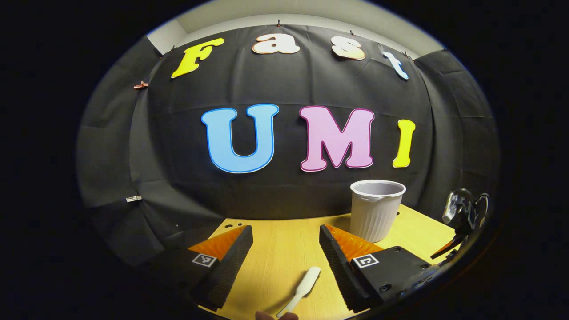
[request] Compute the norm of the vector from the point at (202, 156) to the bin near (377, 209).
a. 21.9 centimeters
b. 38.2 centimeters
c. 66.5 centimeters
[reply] c
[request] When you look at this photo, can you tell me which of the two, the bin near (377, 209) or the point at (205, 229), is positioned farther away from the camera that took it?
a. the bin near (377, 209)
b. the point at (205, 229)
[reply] b
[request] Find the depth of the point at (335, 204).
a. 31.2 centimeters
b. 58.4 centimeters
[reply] b
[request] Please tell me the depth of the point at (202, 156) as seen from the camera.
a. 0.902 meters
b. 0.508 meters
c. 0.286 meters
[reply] b
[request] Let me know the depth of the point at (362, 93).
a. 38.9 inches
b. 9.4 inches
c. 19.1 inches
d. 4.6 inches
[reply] c
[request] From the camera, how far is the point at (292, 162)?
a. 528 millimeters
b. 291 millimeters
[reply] a
